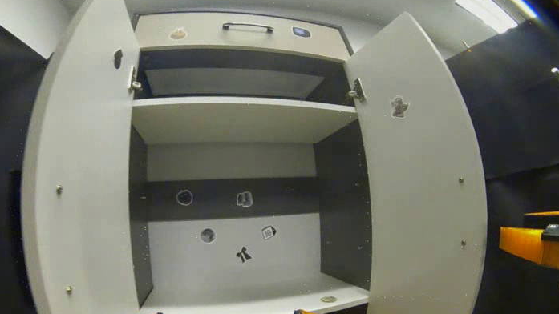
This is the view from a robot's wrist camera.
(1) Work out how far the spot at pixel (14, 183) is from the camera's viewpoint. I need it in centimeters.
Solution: Maybe 52.5cm.
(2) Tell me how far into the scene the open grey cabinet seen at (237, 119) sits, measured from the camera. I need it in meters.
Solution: 0.536m from the camera.
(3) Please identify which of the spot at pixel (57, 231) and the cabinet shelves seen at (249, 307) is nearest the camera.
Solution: The spot at pixel (57, 231), I think.
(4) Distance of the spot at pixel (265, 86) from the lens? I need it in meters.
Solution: The spot at pixel (265, 86) sits about 0.695m away.
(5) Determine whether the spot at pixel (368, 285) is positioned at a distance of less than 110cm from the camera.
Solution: Yes.
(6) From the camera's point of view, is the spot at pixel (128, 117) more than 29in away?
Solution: No.
